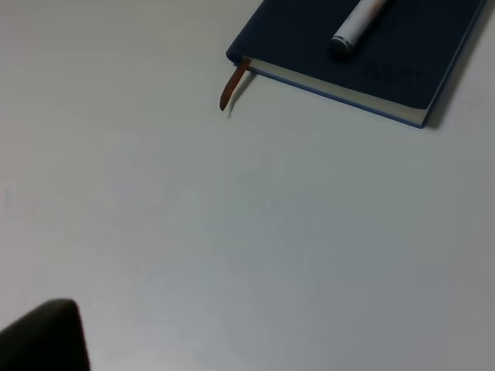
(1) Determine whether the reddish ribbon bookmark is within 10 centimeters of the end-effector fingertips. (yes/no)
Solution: No
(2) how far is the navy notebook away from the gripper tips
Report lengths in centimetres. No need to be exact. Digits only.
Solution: 32
